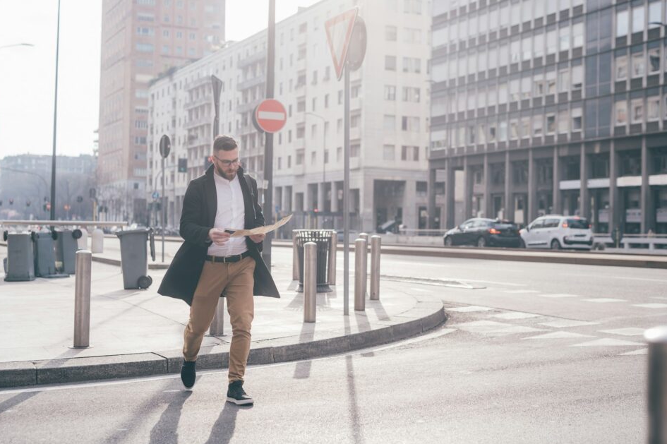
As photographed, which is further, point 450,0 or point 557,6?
point 450,0

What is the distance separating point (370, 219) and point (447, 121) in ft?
43.0

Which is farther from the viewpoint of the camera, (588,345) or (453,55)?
(453,55)

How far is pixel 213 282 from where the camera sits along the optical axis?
5.64 metres

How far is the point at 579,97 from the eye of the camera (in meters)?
53.9

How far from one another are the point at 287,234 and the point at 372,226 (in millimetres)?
8343

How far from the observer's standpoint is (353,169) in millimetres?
77075

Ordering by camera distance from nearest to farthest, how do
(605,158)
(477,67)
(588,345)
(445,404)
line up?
(445,404)
(588,345)
(605,158)
(477,67)

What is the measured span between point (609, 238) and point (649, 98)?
34.7ft

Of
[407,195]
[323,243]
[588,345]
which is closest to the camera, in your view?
[588,345]

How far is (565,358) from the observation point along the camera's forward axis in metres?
7.19

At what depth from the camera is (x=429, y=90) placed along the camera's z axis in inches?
3034

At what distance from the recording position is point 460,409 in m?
5.23

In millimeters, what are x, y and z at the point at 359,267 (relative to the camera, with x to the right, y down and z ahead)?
(338, 593, 10337)

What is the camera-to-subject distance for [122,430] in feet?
15.5

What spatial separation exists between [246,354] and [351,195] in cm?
7017

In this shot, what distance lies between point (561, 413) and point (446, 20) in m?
64.7

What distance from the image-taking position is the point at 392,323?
8.92 m

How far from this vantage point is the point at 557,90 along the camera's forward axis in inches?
2195

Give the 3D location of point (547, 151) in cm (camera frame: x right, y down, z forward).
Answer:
(1519, -501, 5660)

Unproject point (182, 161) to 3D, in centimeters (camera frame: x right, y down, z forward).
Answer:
(-461, -185, 2445)

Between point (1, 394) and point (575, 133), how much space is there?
5232cm

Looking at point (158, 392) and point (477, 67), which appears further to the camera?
point (477, 67)
